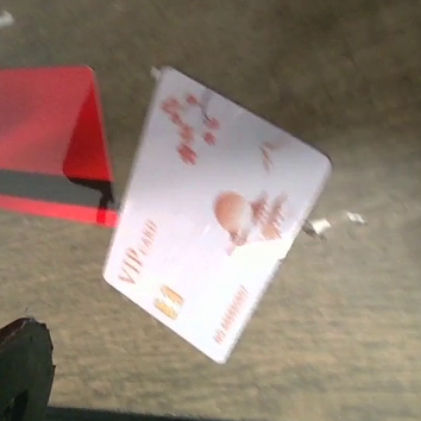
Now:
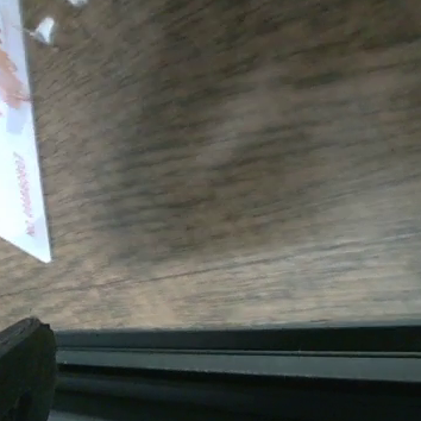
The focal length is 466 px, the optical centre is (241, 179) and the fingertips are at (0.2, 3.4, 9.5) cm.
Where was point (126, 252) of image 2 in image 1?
[304, 366]
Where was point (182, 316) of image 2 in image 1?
[333, 419]
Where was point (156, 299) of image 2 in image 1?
[314, 403]
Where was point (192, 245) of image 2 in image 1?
[368, 371]
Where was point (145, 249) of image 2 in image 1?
[324, 366]
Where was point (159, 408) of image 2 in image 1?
out of view
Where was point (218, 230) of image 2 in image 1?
[398, 365]
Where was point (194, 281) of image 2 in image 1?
[356, 395]
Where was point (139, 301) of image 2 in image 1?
[296, 403]
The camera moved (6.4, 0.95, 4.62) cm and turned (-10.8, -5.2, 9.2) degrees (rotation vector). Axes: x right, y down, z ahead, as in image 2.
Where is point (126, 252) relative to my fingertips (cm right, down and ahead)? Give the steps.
In image 1: (304, 366)
Lens distortion: small
With the camera's turn undone = (304, 366) rotated by (10.8, 5.2, -9.2) degrees = (365, 258)
Disparity in x = 365 - 126 = 239 px
Pixels from centre = 365 - 241 = 124 px
Depth = (focal length * move right - pixels from centre * move ahead) / disparity = (466 * 6.4 - 124 * 4.62) / 239 = (2982.4 - 572.88) / 239 = 2409.52 / 239 = 10.1 cm
Right of the camera = (x - centre x) * depth / focal length = (126 - 241) * 10.1 / 466 = -2.5 cm
Down from the camera = (y - centre y) * depth / focal length = (252 - 179) * 10.1 / 466 = 1.6 cm
Offset = (right, down, depth) - fingertips = (-2.5, 1.6, 10.1) - (0.2, 3.4, 9.5) = (-2.7, -1.8, 0.6) cm
If I closed now, would that point be between the fingertips? maybe
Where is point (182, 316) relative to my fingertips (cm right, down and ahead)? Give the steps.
In image 1: (333, 419)
Lens distortion: small
With the camera's turn undone = (333, 419) rotated by (10.8, 5.2, -9.2) degrees = (399, 302)
Disparity in x = 399 - 182 = 217 px
Pixels from centre = 399 - 241 = 158 px
Depth = (focal length * move right - pixels from centre * move ahead) / disparity = (466 * 6.4 - 158 * 4.62) / 217 = (2982.4 - 729.96) / 217 = 2252.44 / 217 = 10.4 cm
Right of the camera = (x - centre x) * depth / focal length = (182 - 241) * 10.4 / 466 = -1.3 cm
Down from the camera = (y - centre y) * depth / focal length = (316 - 179) * 10.4 / 466 = 3.1 cm
Offset = (right, down, depth) - fingertips = (-1.3, 3.1, 10.4) - (0.2, 3.4, 9.5) = (-1.5, -0.3, 0.9) cm
If I closed now, would that point be between the fingertips? maybe
